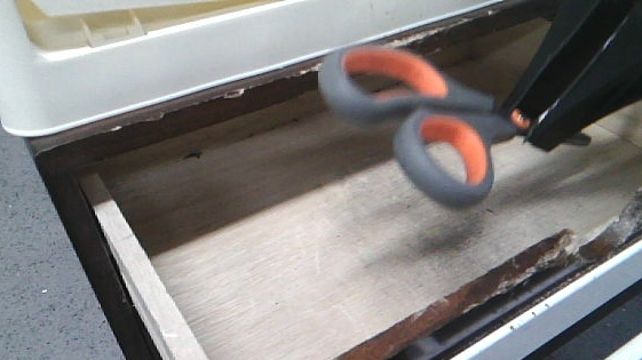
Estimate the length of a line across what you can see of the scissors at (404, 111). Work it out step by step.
Real span: about 8.0 cm
Edges: (324, 62), (492, 164)
Apparent span = sqrt((492 - 324)^2 + (164 - 62)^2) = 197 px
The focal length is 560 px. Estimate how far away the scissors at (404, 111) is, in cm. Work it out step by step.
Depth = focal length * real span / apparent span = 560 * 8.0 / 197 = 22.7 cm
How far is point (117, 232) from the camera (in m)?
0.232
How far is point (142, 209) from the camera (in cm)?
31.7
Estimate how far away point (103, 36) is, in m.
0.218
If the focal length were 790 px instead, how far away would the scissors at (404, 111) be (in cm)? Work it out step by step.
Depth = focal length * real span / apparent span = 790 * 8.0 / 197 = 32.1 cm
